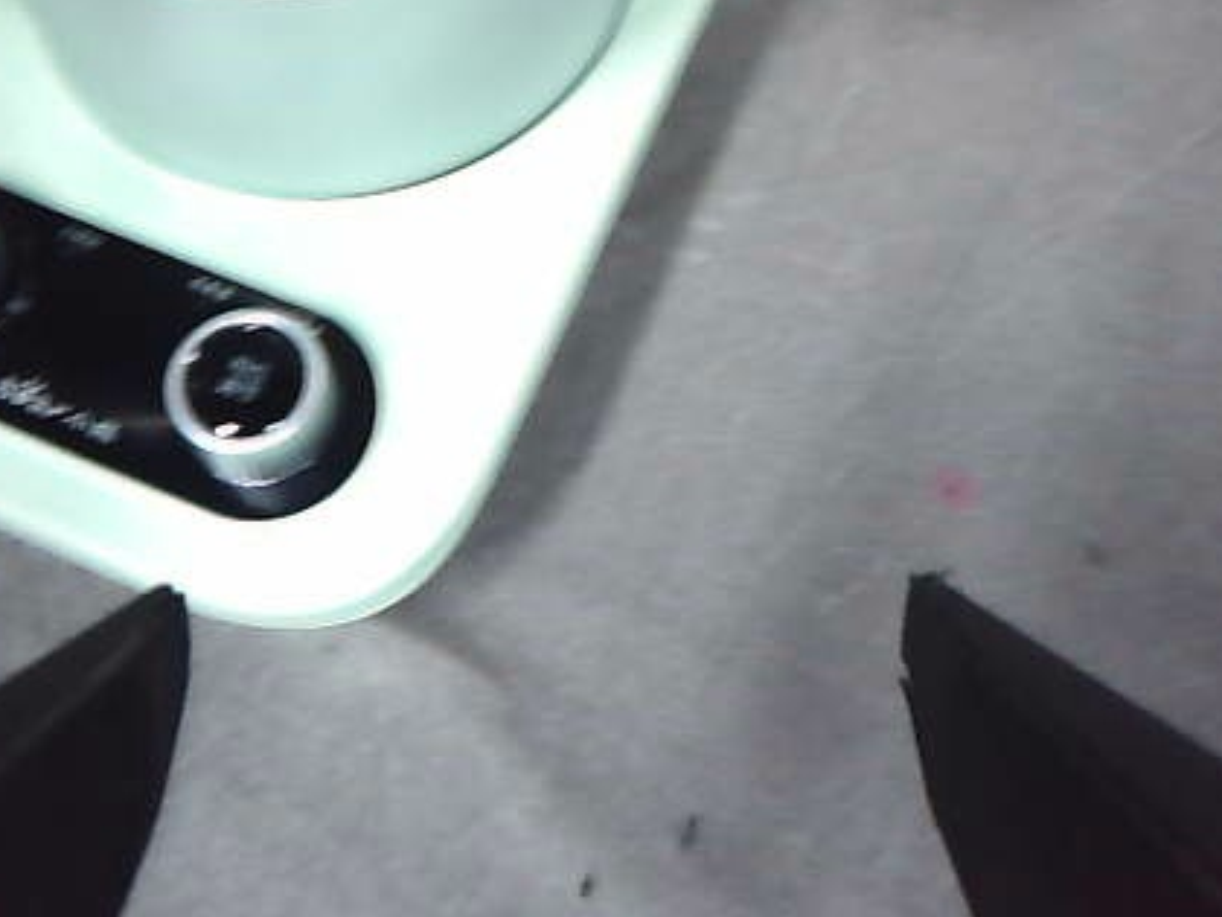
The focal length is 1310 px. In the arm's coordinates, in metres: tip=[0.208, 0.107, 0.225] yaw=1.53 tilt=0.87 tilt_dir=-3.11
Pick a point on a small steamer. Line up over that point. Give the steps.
Small steamer: pixel (347, 53)
Going straight down, the gripper lands at: (605, 861)
Error right in the image ≈ -0.047 m
Error up in the image ≈ 0.136 m
Image right, in the arm's axes = (cos(yaw), sin(yaw)) = (cos(1.53), sin(1.53)) = (0.041, 0.999)
Image up, in the arm's axes = (-sin(yaw), cos(yaw)) = (-0.999, 0.041)
Move = error right × image right + error up × image up = -0.047 × (0.041, 0.999) + 0.136 × (-0.999, 0.041) = (-0.138, -0.041) m
New position = tip + move = (0.208, 0.107) + (-0.138, -0.041) = (0.070, 0.066) m
Distance to move = √((-0.138)² + (-0.041)²) = 0.144 m
Already lined up (within 0.02 m)? 0.144 ≥ 0.02, so no
